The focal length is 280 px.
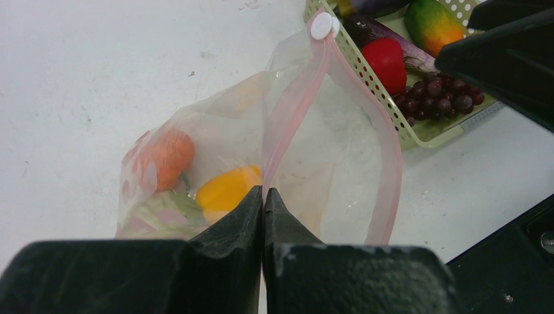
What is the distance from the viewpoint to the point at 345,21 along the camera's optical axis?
17.03 inches

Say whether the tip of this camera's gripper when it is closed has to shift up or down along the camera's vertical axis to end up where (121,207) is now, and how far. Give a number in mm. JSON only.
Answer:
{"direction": "down", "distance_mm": 45}

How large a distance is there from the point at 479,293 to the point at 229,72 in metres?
0.478

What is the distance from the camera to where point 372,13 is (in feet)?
1.435

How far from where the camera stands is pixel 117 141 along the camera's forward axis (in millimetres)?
397

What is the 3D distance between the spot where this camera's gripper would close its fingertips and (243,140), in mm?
267

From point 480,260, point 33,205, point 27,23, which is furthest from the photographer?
point 27,23

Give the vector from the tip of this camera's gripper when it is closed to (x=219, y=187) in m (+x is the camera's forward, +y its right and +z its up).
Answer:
(0.152, -0.054, -0.012)

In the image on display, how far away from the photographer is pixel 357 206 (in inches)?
15.87

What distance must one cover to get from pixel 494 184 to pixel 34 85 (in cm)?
70.2

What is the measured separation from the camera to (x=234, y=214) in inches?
4.01

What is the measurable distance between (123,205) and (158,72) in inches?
7.91

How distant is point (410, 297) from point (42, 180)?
47.8cm

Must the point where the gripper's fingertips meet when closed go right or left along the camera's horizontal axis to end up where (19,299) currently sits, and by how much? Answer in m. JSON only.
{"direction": "left", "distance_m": 0.021}

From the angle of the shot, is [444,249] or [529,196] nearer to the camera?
[444,249]

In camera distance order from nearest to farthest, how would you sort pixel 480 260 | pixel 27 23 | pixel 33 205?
pixel 33 205 → pixel 480 260 → pixel 27 23

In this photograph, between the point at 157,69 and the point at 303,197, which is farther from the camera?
the point at 157,69

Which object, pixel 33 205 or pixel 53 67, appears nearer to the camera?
pixel 33 205

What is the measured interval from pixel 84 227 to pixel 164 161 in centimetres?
14.9

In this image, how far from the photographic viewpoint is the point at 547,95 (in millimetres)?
143

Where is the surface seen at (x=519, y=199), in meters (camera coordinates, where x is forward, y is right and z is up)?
(0.426, 0.372, -0.060)

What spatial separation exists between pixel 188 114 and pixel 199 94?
3.7 centimetres

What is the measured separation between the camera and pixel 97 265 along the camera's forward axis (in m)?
0.031

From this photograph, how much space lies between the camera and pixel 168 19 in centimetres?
44.7

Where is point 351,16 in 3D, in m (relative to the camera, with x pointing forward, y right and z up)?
(0.429, 0.117, 0.220)

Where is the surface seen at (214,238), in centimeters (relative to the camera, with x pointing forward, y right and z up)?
(8.0, -1.7, -2.2)

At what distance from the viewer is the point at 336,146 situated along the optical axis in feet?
1.383
